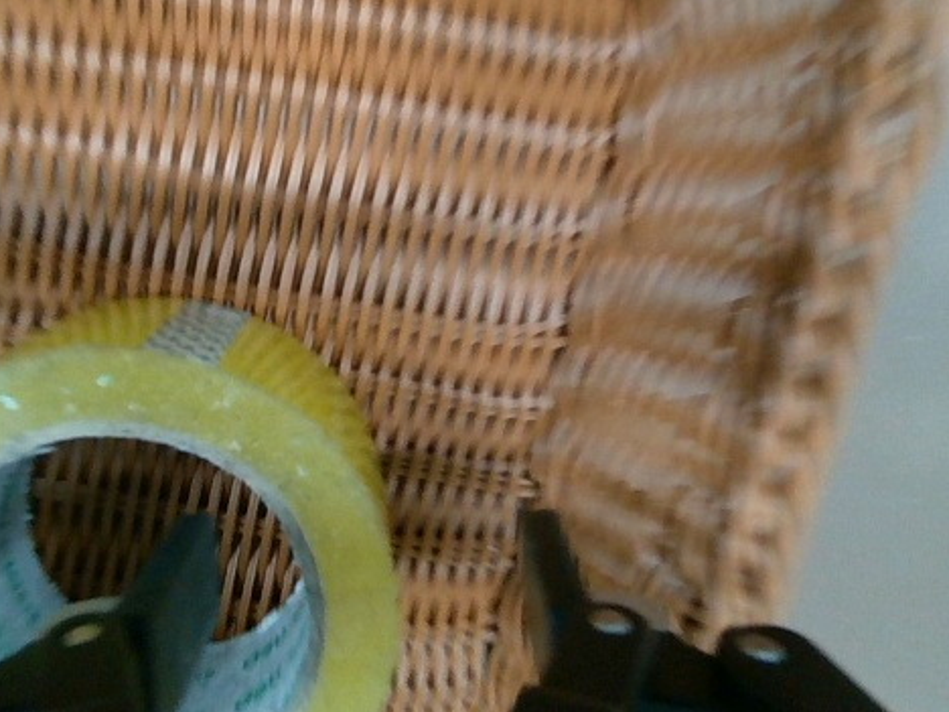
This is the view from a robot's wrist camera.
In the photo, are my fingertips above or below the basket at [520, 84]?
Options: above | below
below
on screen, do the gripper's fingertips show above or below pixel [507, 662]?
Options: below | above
above
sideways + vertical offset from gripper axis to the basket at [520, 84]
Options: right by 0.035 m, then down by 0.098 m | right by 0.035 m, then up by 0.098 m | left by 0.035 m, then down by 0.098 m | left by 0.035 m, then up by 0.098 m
right by 0.035 m, then up by 0.098 m
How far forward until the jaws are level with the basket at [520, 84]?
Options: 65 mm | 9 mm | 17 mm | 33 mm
33 mm
